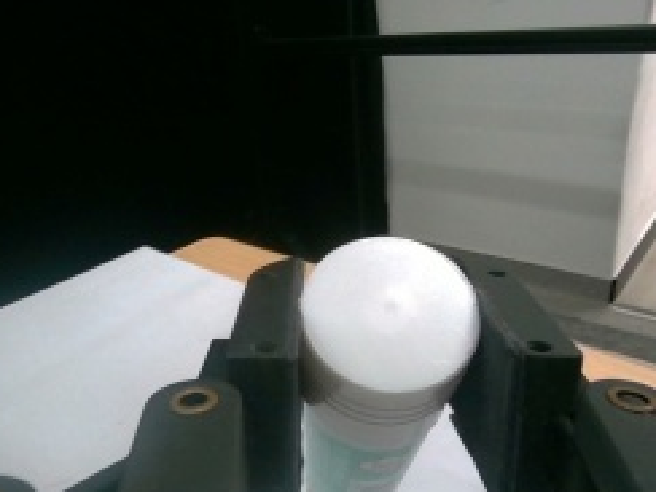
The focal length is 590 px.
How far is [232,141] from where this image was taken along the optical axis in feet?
4.634

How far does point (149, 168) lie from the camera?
1231 millimetres

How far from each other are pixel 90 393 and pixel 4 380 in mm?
83

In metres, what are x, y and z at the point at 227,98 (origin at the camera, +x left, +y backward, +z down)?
(0.235, -1.377, -0.343)

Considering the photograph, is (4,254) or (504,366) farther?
(4,254)

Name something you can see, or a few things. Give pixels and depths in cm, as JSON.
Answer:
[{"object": "small tube", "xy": [380, 369], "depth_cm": 8.5}]

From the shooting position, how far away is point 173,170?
1286mm

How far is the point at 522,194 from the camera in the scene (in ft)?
5.510

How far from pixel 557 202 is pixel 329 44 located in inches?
31.09

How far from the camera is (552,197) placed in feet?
5.337

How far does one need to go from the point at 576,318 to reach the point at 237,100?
1039mm

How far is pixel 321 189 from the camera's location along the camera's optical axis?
4.924 ft

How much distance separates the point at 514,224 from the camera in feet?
5.669

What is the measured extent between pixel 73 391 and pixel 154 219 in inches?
33.86

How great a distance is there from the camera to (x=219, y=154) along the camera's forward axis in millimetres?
1388

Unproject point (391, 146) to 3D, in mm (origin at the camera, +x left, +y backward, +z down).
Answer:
(-203, -1903, -319)

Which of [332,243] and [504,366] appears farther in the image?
[332,243]

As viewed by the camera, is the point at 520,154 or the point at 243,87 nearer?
the point at 243,87
